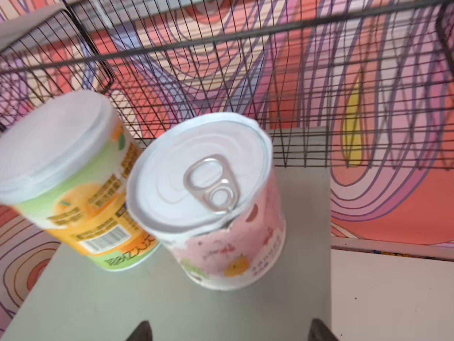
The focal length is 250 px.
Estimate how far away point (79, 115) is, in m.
0.133
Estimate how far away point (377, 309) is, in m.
0.417
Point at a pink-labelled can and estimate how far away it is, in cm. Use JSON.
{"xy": [204, 200], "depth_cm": 10.9}
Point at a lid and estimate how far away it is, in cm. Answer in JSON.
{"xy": [44, 149], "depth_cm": 12.2}
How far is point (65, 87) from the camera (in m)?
0.435
